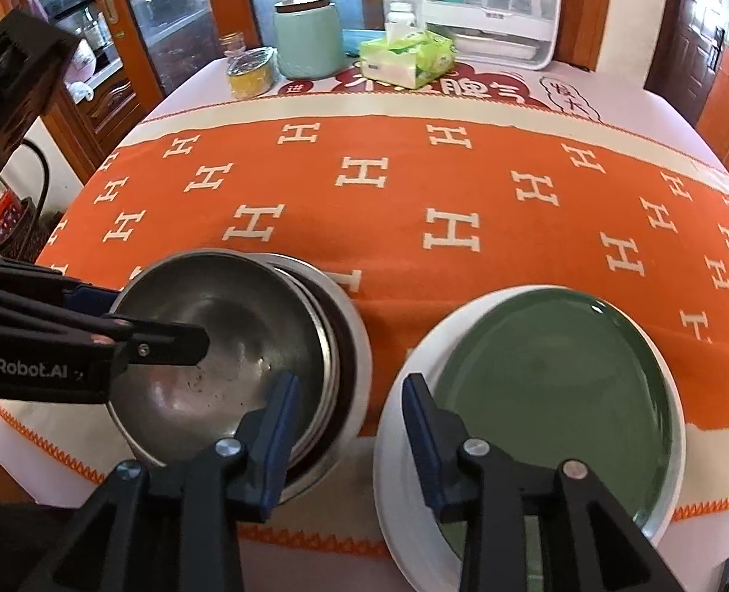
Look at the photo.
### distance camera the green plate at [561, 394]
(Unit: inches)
About 6.3 inches

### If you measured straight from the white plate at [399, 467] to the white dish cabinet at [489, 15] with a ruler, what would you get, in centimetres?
About 62.7 centimetres

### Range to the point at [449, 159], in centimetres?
About 32.5 centimetres

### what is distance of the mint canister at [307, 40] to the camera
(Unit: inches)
About 15.8 inches

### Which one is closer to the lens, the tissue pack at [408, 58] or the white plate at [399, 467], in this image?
The white plate

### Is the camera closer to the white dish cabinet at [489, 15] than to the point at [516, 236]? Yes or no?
No

